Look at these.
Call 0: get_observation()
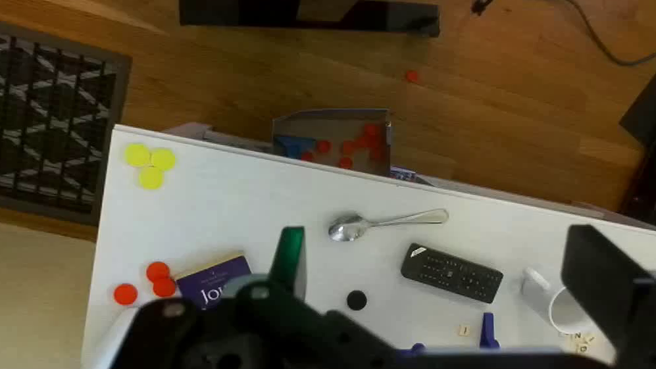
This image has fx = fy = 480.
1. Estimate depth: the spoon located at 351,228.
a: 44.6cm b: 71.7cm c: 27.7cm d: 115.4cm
b
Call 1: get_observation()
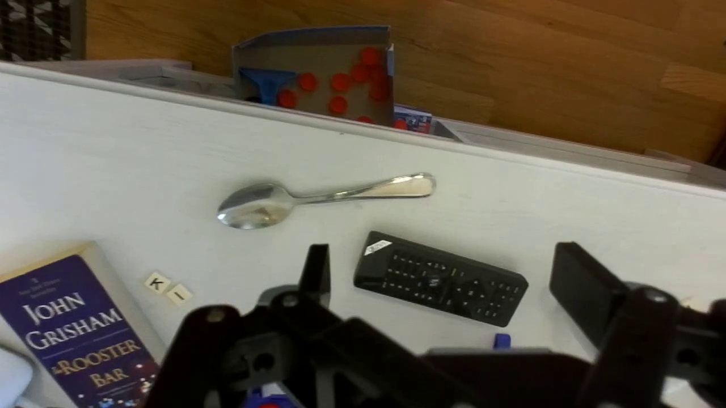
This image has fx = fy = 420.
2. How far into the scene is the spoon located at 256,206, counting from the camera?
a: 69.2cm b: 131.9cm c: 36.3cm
c
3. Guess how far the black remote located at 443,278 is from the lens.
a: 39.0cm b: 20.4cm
a
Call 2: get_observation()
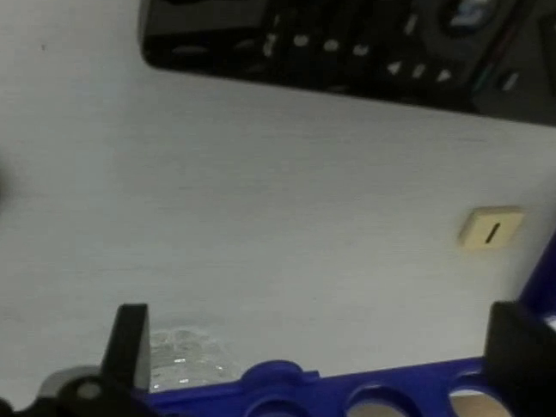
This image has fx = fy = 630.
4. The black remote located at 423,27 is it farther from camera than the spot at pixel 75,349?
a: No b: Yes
a
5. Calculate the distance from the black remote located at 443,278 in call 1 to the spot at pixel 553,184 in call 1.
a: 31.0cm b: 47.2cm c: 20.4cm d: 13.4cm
d
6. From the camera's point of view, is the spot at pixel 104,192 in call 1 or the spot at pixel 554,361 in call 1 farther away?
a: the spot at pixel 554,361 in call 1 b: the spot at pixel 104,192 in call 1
b
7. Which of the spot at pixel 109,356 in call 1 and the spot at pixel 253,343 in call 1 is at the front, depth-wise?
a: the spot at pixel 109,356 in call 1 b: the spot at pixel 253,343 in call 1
b
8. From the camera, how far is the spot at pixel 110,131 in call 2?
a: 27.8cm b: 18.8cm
b
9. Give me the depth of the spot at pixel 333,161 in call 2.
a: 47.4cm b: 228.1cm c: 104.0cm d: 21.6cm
d
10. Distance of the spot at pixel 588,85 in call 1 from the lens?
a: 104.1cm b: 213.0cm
a
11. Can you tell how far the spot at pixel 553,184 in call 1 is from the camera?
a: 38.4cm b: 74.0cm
a
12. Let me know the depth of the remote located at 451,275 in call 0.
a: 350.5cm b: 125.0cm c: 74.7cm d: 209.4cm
c
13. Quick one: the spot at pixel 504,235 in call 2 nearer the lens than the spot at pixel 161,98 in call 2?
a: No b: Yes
a
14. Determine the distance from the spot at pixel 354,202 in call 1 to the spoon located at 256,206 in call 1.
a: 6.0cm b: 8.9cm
b
